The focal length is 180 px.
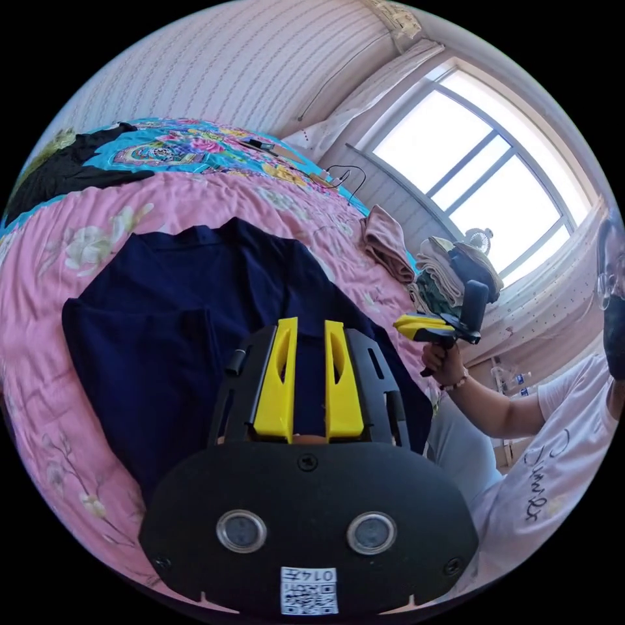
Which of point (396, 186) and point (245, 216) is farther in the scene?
point (396, 186)

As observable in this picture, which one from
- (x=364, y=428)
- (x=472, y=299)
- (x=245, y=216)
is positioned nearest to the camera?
(x=364, y=428)

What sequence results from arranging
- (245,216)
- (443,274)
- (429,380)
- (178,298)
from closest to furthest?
(178,298) < (245,216) < (429,380) < (443,274)

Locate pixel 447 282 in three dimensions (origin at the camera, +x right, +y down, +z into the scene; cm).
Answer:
(49.7, -13.4, 57.9)

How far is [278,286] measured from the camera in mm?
281

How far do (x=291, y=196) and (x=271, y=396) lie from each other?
0.588m

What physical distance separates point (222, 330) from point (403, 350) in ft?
1.224

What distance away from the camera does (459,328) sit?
10.07 inches

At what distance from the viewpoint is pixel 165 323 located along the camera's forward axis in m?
0.156

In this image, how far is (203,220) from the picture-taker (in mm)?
253

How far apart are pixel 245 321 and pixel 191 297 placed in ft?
0.245

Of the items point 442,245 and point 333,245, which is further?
point 442,245

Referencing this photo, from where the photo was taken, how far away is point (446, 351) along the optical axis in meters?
0.279

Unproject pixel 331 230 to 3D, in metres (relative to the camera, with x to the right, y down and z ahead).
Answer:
(0.046, -0.262, 0.506)

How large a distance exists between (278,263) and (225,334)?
0.516 ft

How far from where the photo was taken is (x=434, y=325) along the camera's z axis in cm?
26.2

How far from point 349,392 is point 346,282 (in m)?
0.355

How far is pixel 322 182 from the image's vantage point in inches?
33.90

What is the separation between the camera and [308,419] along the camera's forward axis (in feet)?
0.636

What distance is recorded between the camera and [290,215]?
41.2cm

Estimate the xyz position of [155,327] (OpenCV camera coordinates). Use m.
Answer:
(-0.167, 0.010, 0.147)

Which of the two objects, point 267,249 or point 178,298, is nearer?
point 178,298

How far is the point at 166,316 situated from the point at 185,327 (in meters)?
0.026
